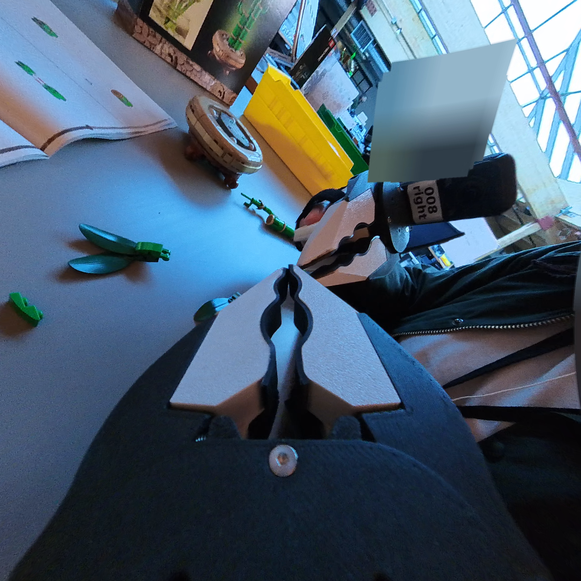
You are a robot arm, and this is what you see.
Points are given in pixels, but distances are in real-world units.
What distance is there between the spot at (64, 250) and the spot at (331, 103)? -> ~66.3 in
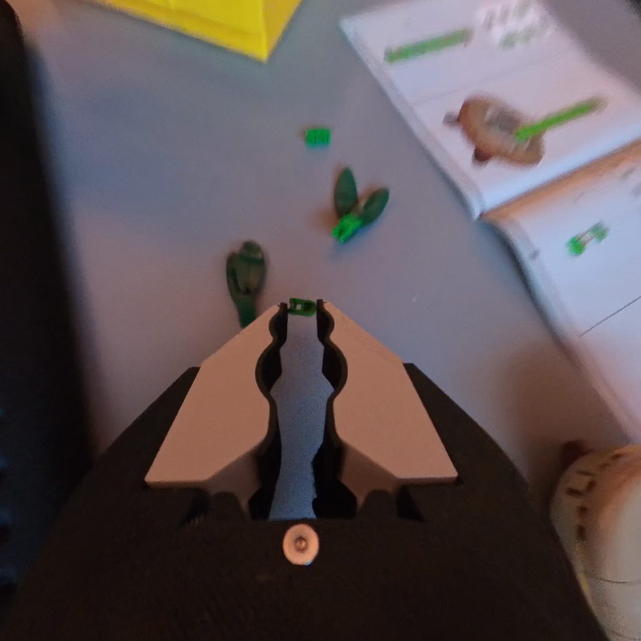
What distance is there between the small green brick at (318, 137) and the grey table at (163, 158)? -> ~4.1 in
